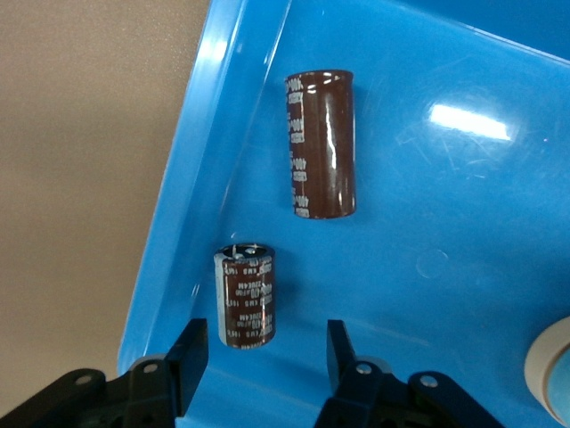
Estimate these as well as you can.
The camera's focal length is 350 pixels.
1. In standard image coordinates, where y grows downward, which of the longer capacitor at (321, 144) or the short capacitor at (246, 294) has the smaller y value?
The longer capacitor
2. If you read the image row by row starting at the top edge, which of the longer capacitor at (321, 144) or the short capacitor at (246, 294) comes up first?
The longer capacitor
